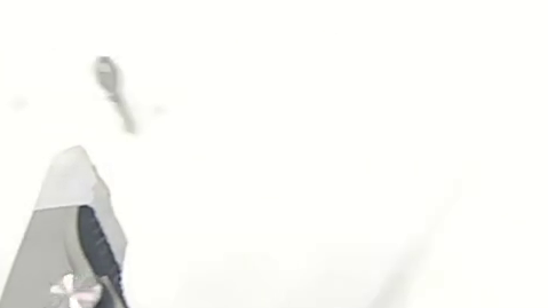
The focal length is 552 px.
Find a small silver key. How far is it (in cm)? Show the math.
Pixel: (114, 89)
Edges: (103, 57), (122, 125)
Size in pixels = sqrt((122 - 103)^2 + (125 - 57)^2) = 71 px
True size ≈ 3.6 cm
Depth = focal length * true size / size in pixels = 552 * 3.6 / 71 = 28.0 cm
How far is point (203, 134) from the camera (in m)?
0.27
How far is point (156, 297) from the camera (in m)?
0.22
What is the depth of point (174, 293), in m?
0.22
